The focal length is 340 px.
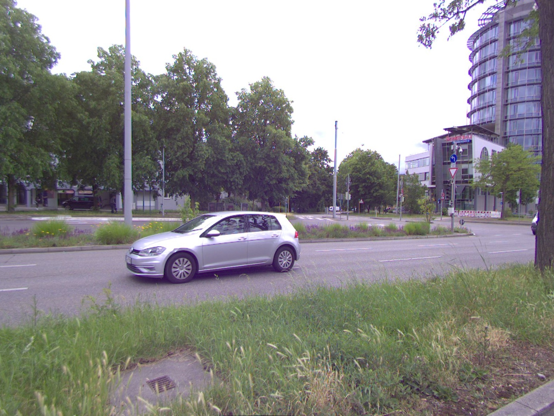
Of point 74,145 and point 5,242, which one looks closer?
point 5,242

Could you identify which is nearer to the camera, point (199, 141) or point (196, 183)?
point (199, 141)

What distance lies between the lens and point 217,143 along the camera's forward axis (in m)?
31.6

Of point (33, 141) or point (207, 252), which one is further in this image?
point (33, 141)

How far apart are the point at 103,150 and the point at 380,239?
26954 millimetres

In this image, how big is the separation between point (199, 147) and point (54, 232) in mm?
19609

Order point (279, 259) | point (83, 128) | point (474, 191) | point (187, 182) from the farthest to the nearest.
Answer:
1. point (474, 191)
2. point (187, 182)
3. point (83, 128)
4. point (279, 259)

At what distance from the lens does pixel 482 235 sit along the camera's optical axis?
22.4m

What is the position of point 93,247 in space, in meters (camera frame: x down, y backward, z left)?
(1.35, -11.85, 6.54)

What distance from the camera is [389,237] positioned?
19.3 meters

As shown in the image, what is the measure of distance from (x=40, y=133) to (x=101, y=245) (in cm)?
1977

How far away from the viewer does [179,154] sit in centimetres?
3121

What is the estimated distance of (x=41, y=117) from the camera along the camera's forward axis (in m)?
25.0

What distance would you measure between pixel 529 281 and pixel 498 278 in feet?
2.44

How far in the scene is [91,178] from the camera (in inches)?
1260

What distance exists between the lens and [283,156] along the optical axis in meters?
34.7

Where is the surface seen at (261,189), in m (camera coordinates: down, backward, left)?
(-1.80, -35.33, 1.59)

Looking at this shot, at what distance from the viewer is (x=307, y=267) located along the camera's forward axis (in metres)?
8.78

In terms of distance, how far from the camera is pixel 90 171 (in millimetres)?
29960

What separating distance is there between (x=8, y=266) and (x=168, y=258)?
13.8 feet

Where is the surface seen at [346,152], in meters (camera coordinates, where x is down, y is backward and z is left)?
(-11.99, -77.80, -15.59)

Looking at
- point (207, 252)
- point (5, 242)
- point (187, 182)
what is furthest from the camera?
point (187, 182)

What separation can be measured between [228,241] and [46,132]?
87.8 feet
